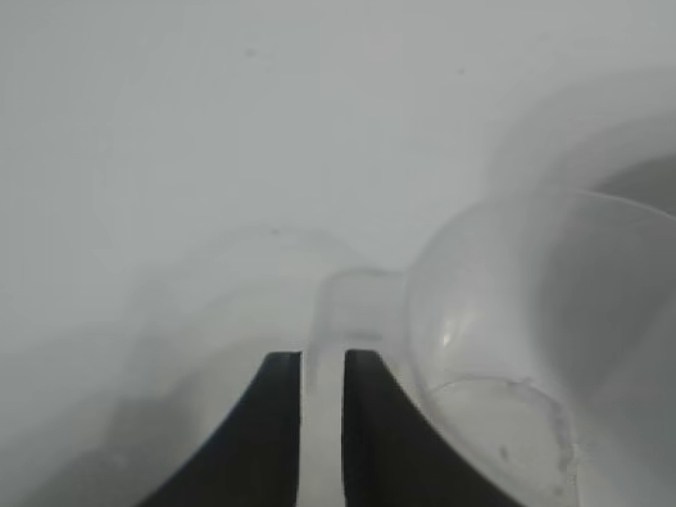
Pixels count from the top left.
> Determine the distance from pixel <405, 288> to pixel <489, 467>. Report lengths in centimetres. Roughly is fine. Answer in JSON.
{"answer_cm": 7}
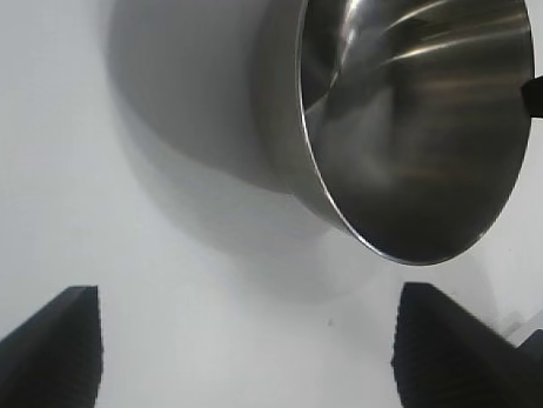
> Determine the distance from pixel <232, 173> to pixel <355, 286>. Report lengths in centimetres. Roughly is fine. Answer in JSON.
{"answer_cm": 15}
